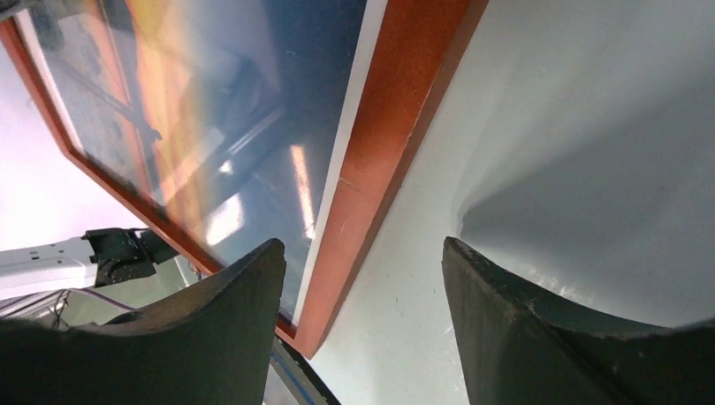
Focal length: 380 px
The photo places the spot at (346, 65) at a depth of 14 centimeters.
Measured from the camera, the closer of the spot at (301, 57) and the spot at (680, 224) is the spot at (680, 224).
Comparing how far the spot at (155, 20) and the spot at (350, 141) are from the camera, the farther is the spot at (155, 20).
